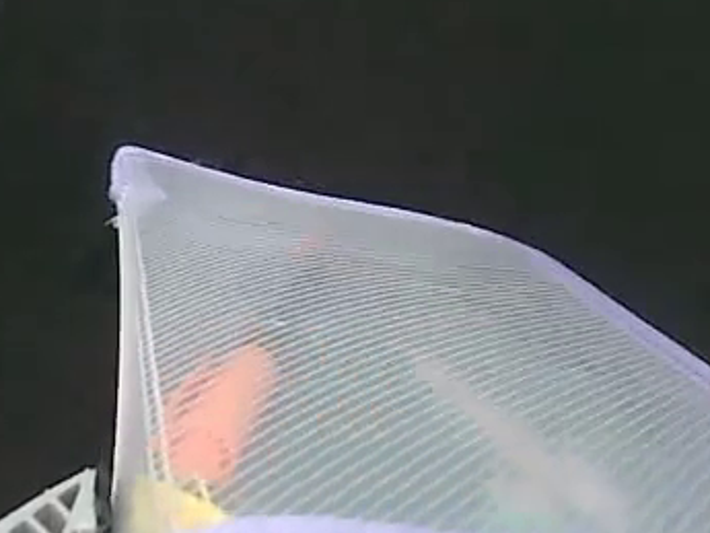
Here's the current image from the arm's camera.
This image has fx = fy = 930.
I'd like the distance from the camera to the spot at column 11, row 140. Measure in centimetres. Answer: 27.2
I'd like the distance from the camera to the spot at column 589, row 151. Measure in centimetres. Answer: 33.0
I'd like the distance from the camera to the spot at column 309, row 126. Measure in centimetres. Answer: 30.1
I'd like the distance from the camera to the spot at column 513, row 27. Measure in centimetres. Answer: 32.8
